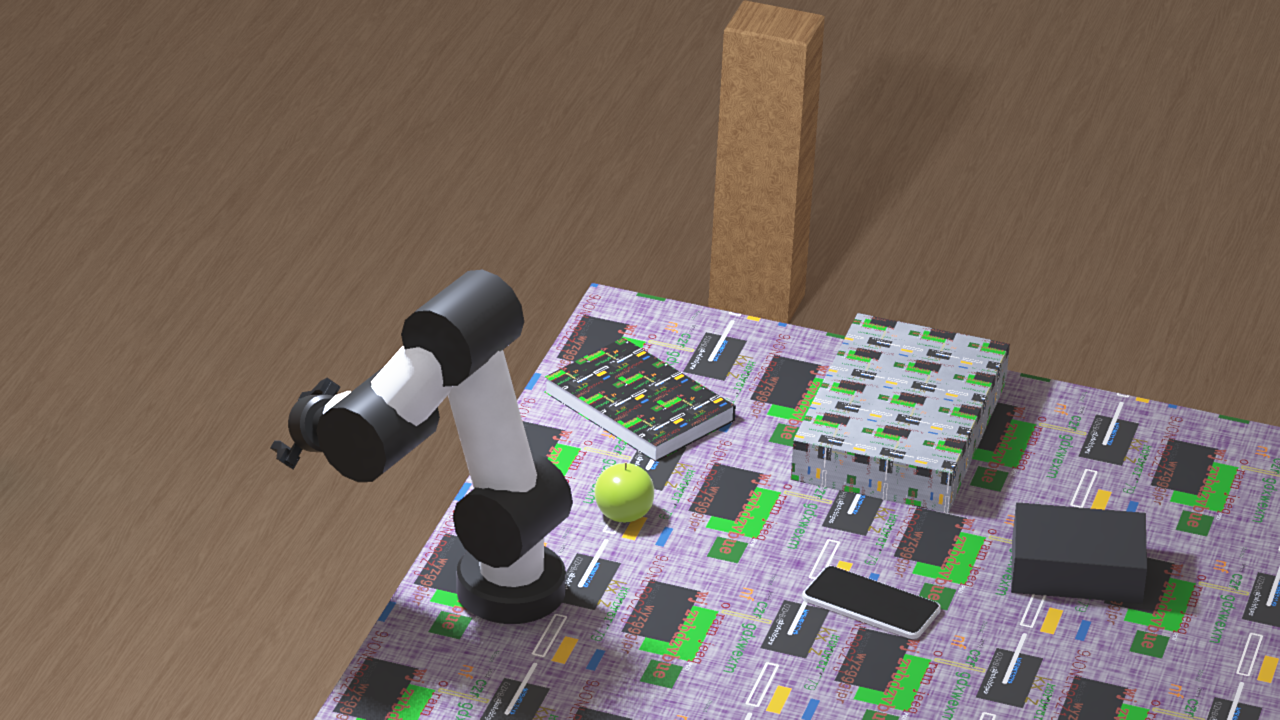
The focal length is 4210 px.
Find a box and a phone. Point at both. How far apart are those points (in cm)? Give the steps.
Box: at (900, 413), depth ≈ 483.8 cm
Phone: at (871, 602), depth ≈ 461.5 cm
Difference across the image ≈ 20.9 cm
Depth difference = 483.8 - 461.5 = 22.3 cm
Distance = √(difference across the image² + depth difference²) = √(20.9² + 22.3²) = 30.6 cm
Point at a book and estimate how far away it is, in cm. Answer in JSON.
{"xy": [639, 399], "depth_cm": 490.2}
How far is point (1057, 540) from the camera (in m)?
4.656
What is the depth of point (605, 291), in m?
5.135
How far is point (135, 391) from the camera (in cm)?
605.5
